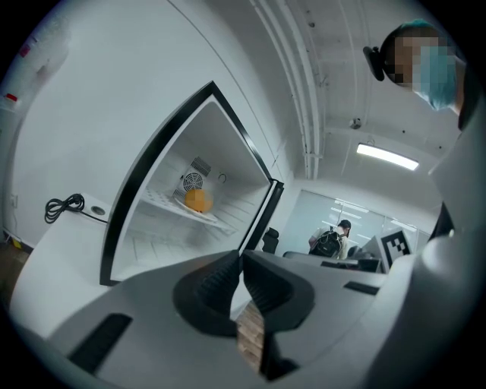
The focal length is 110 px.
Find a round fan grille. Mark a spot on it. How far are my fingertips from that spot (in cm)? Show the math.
Where the fingertips would meet: pixel (250, 247), depth ≈ 11.0 cm
Round fan grille: pixel (193, 181), depth ≈ 41.7 cm
Ahead = object depth − fingertip depth = 41.7 − 11.0 = 30.7 cm
Right of the fingertips ≈ -19.7 cm
Down from the fingertips ≈ -10.4 cm
Straight-line distance = √(ahead² + right² + down²) = √(30.7² + (-19.7)² + (-10.4)²) = 37.9 cm
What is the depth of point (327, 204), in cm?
266.0
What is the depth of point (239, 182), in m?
0.541
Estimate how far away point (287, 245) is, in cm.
272.7
